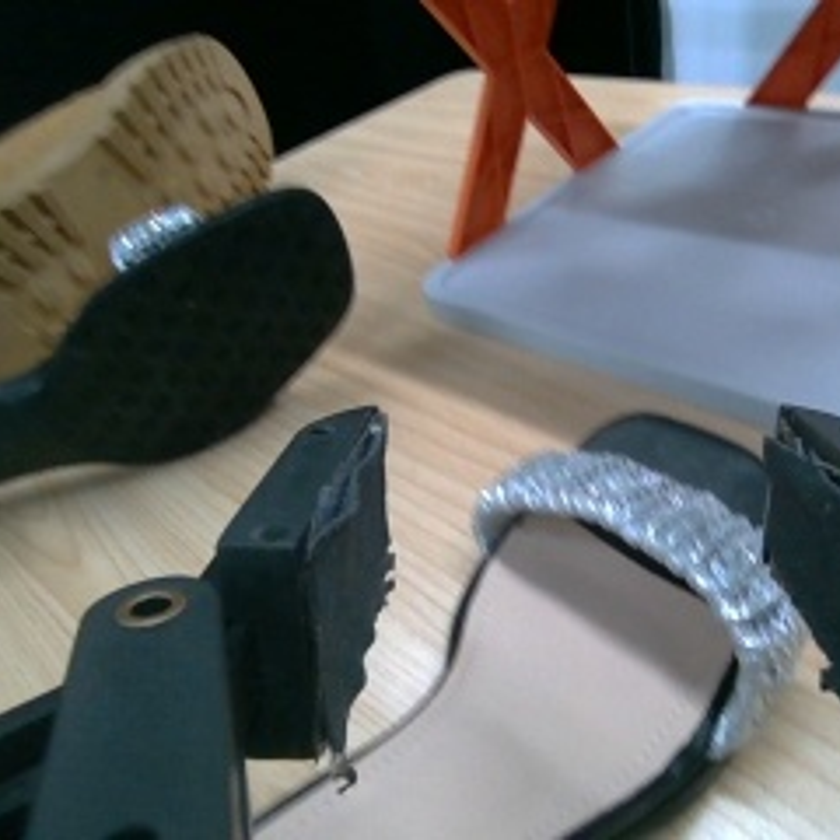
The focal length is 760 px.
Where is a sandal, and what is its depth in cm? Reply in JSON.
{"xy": [631, 624], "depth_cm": 19.7}
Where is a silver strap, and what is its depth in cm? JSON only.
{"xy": [600, 488], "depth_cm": 19.4}
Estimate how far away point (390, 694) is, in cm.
21.5
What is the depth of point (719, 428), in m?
0.272
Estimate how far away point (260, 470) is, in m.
0.303
